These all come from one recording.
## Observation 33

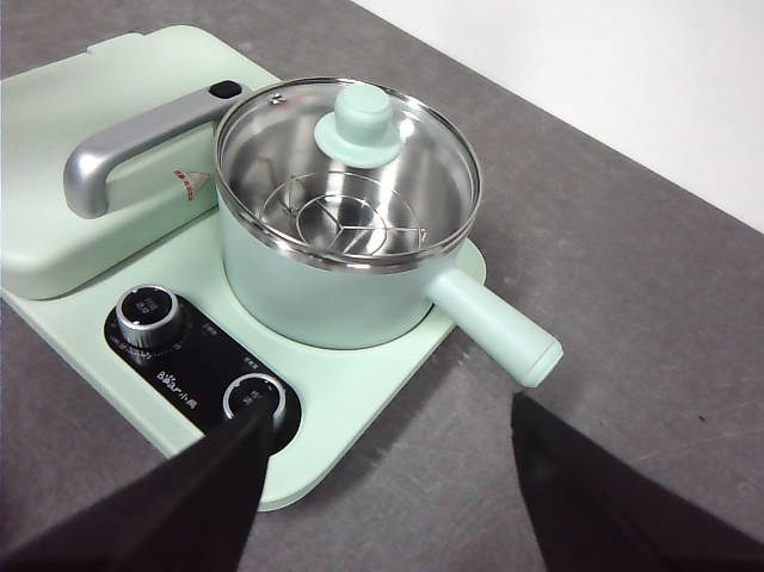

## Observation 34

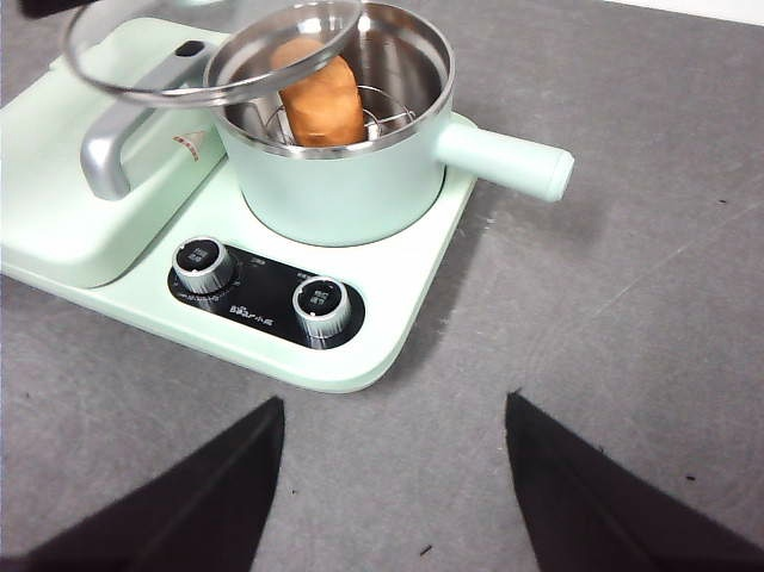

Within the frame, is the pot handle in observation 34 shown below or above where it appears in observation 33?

above

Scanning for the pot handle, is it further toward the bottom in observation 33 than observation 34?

yes

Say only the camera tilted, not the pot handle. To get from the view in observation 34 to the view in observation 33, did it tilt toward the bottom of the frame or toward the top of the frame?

toward the top of the frame

